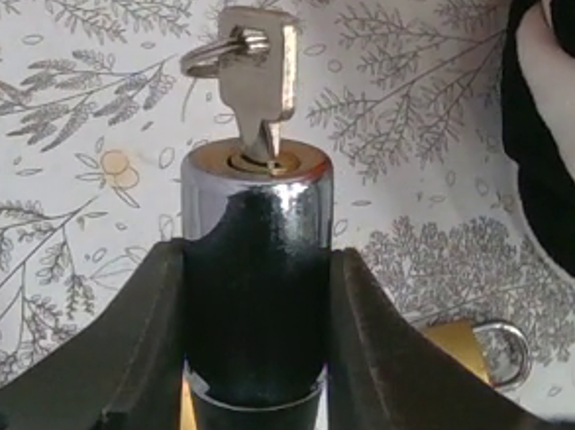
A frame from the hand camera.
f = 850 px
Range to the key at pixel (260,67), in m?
0.125m
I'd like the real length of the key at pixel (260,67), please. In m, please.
0.024m
